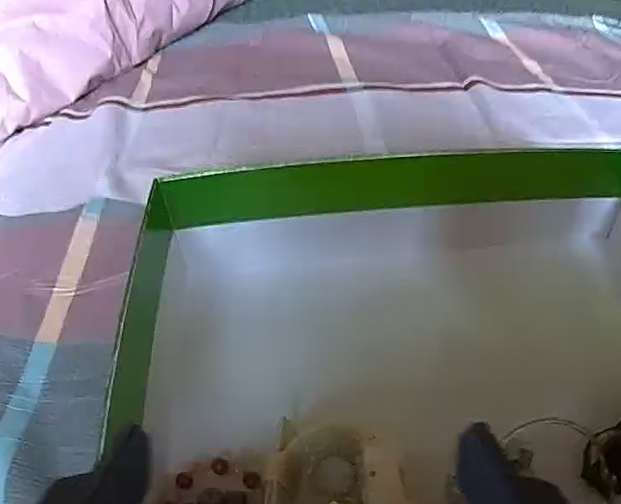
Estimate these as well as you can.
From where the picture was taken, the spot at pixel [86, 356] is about 0.265m away.
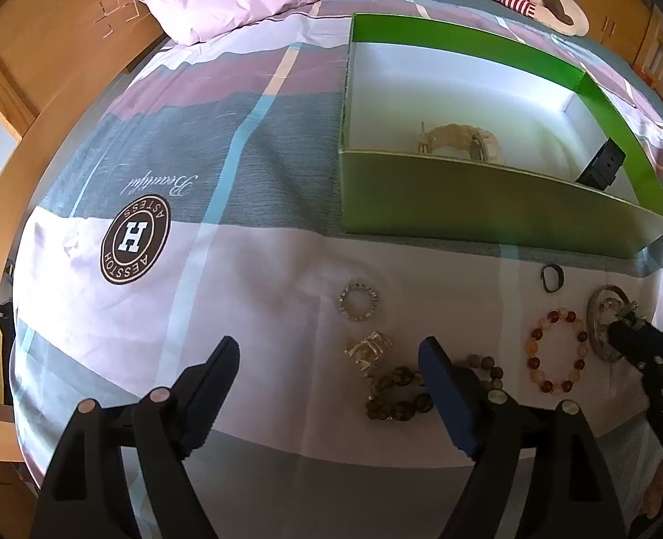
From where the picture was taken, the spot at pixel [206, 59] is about 0.293m away.
